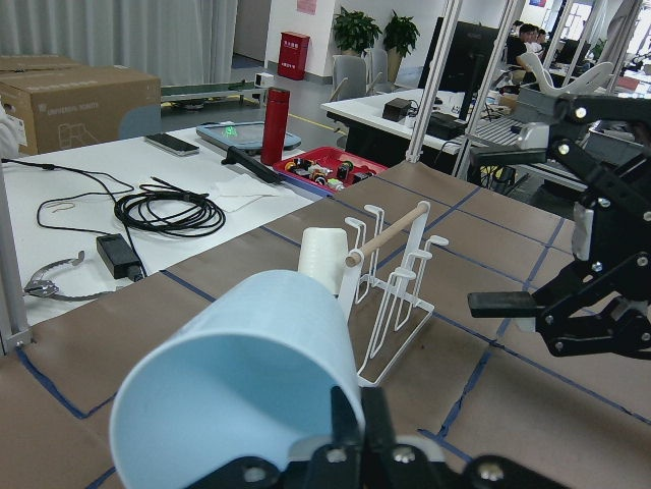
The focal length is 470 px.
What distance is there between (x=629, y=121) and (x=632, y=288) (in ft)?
0.304

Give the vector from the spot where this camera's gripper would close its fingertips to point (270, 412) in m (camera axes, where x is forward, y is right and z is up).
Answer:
(0.028, -0.036, -0.009)

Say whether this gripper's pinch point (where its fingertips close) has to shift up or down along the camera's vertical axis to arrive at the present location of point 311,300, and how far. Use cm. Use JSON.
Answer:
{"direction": "up", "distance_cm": 3.8}

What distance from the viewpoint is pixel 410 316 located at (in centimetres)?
76.0

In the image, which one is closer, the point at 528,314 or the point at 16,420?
the point at 528,314

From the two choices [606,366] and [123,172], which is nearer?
[606,366]

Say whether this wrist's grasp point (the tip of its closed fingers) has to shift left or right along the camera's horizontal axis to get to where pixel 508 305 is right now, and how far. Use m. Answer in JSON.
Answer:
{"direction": "right", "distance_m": 0.097}

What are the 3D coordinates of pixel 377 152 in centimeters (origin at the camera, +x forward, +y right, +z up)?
(218.4, 23.0, 43.5)

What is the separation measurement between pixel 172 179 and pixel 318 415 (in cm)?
111.8

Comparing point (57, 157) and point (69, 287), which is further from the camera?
point (57, 157)

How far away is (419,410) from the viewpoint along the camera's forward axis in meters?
0.591

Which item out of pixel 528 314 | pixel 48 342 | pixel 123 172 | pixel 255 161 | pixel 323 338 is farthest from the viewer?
pixel 255 161

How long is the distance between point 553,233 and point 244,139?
0.931 m

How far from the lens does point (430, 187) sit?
1295 mm

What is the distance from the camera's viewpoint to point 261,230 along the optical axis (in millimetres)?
912

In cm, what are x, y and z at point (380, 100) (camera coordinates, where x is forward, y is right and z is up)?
(246.5, 27.6, 76.2)

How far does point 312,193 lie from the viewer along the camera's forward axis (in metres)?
1.271

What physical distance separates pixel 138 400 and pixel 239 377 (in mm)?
53

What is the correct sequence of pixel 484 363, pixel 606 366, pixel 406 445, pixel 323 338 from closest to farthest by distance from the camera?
pixel 406 445, pixel 323 338, pixel 484 363, pixel 606 366

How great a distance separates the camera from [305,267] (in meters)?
0.600

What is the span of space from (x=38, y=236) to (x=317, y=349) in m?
0.930

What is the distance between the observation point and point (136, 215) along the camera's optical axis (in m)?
1.014

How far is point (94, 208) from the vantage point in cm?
101.8

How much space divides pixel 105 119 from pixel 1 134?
169.8 cm

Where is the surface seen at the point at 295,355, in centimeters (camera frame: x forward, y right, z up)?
(21.0, -1.5, -4.8)

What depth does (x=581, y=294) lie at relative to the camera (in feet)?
0.891

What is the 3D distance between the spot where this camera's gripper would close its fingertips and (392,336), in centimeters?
55.9
